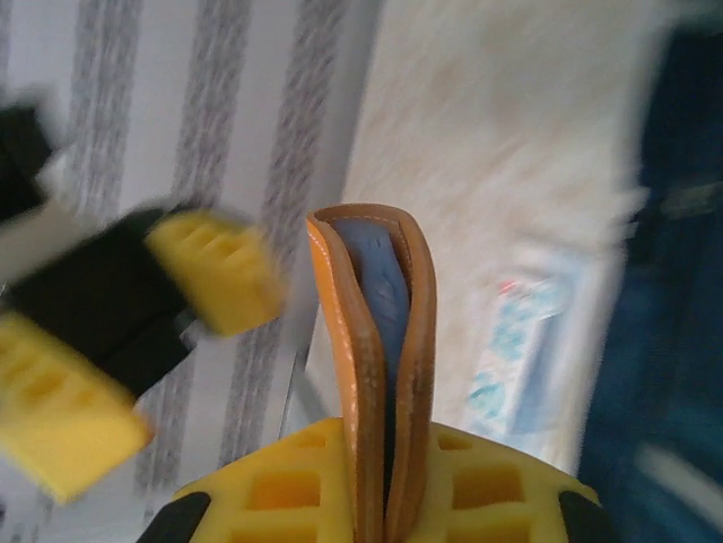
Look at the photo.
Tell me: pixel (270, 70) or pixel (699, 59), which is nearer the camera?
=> Pixel (699, 59).
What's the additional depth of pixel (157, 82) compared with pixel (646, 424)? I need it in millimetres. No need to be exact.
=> ~380 millimetres.
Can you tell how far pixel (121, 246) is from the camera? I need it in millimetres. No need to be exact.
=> ~183 millimetres.
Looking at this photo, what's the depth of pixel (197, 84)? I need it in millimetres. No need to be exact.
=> ~609 millimetres.
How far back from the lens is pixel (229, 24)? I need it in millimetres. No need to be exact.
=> ~605 millimetres.
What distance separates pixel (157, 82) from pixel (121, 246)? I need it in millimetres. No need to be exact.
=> ~510 millimetres.
